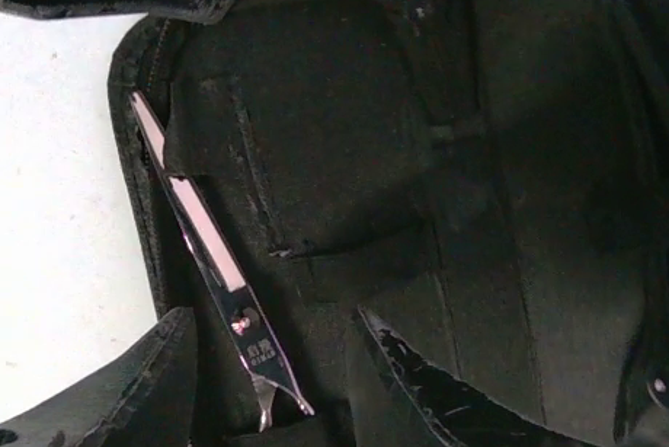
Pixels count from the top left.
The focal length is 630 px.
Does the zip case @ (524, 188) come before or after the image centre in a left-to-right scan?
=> after
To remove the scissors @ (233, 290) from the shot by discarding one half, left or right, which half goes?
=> left
